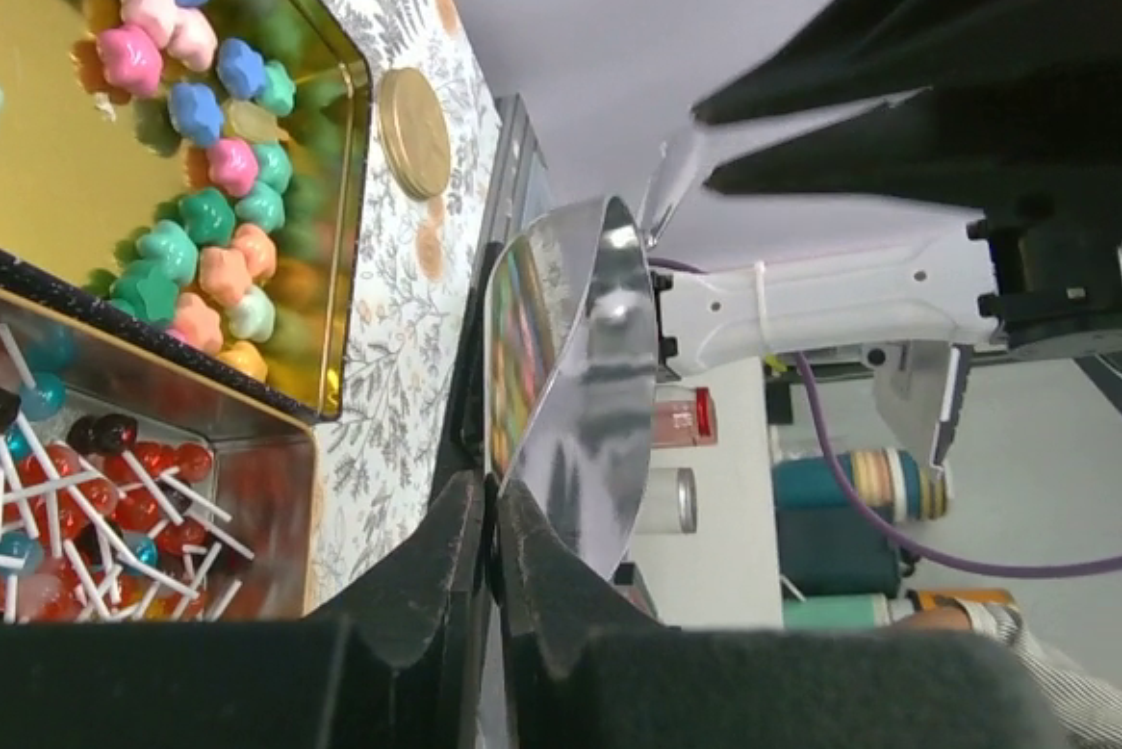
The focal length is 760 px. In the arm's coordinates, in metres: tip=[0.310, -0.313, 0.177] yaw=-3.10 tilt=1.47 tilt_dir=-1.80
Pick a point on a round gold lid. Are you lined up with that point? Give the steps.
Round gold lid: pixel (412, 131)
Going straight down, the gripper lands at: (1, 538)
Gap right in the picture ≈ 0.196 m
Gap up in the picture ≈ 0.303 m
Picture right, in the arm's axes = (cos(yaw), sin(yaw)) = (cos(-3.10), sin(-3.10)) = (-0.999, -0.042)
Picture up, in the arm's axes = (-sin(yaw), cos(yaw)) = (0.042, -0.999)
Move = gap right × picture right + gap up × picture up = 0.196 × (-0.999, -0.042) + 0.303 × (0.042, -0.999) = (-0.183, -0.311) m
New position = tip + move = (0.310, -0.313) + (-0.183, -0.311) = (0.127, -0.624) m
Length of the move = √((-0.183)² + (-0.311)²) = 0.361 m
Lined up (within 0.02 m)? 0.361 ≥ 0.02, so no
